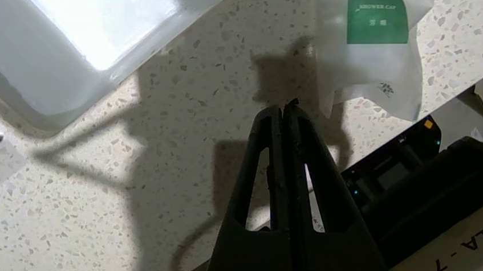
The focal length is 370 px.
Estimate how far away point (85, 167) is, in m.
0.23
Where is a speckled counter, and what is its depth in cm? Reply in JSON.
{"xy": [57, 210], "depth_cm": 23.6}
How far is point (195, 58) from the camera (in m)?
0.21
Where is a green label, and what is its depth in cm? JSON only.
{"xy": [378, 17], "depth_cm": 17.8}
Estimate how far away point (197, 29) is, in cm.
20.0
